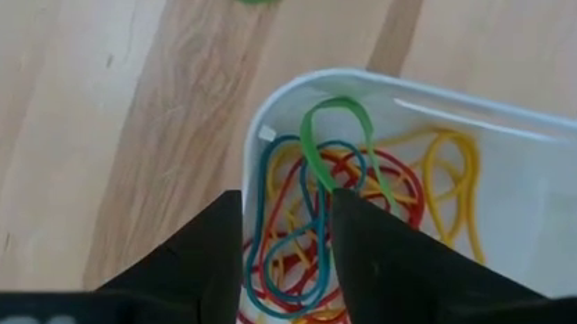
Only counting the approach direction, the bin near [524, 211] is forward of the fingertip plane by 7.2 cm.
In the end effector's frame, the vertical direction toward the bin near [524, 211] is down.
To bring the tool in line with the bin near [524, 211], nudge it right.
